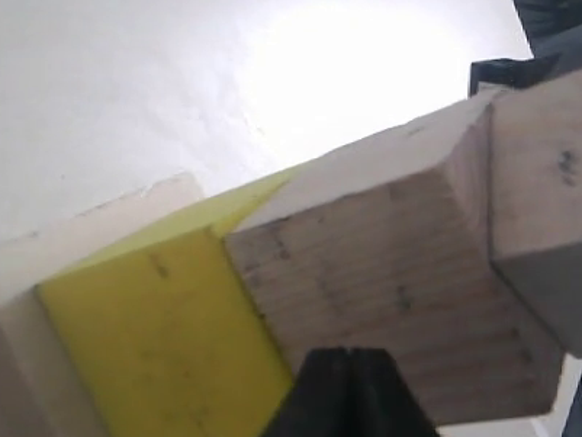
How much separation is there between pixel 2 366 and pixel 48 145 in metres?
0.131

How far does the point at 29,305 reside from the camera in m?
0.175

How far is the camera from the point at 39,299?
0.177m

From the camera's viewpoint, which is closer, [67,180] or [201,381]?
[201,381]

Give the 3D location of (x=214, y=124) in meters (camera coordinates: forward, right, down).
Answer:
(0.363, -0.038, -0.047)

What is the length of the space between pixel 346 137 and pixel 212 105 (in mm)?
119

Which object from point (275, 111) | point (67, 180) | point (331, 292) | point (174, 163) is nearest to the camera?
point (331, 292)

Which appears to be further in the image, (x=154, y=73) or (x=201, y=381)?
(x=154, y=73)

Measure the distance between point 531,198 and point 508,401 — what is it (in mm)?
36

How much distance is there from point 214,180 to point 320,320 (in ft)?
0.723

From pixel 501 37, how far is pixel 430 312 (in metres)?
0.697

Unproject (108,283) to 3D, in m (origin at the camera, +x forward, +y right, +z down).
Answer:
(0.163, -0.040, 0.014)

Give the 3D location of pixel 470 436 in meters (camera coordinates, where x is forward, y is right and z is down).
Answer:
(0.490, 0.125, 0.151)

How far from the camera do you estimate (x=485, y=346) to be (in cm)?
12.3

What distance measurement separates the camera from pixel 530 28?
2642mm

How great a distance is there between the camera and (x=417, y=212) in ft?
0.400

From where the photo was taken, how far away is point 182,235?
0.147 meters

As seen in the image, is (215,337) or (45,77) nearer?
(215,337)

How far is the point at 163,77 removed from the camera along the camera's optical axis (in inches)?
13.50

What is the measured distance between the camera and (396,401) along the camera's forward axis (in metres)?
0.096

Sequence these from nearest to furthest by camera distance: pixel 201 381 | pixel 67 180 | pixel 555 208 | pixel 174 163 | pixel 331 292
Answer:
pixel 555 208, pixel 331 292, pixel 201 381, pixel 67 180, pixel 174 163

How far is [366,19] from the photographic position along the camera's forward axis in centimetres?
52.0

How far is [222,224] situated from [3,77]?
0.172 meters
